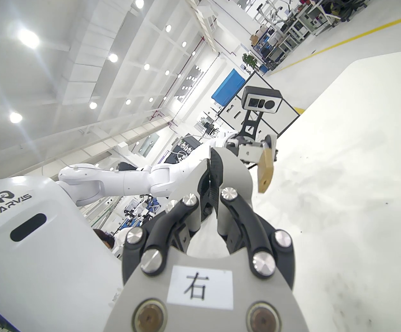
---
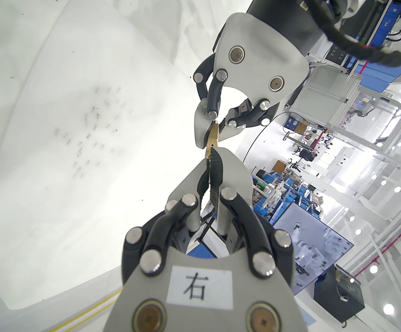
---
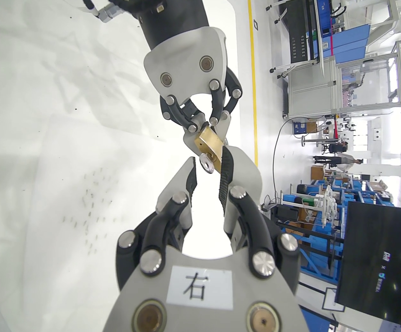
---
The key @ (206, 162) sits 0.14 meters from the camera.
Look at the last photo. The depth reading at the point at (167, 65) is 0.12 meters.
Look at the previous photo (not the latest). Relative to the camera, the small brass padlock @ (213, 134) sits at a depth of 0.14 meters.
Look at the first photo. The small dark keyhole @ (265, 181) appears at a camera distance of 0.17 meters.
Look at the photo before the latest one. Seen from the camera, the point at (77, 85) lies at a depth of 0.16 meters.
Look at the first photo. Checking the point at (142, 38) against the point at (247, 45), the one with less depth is the point at (142, 38).
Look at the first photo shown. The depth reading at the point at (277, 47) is 4.97 meters.
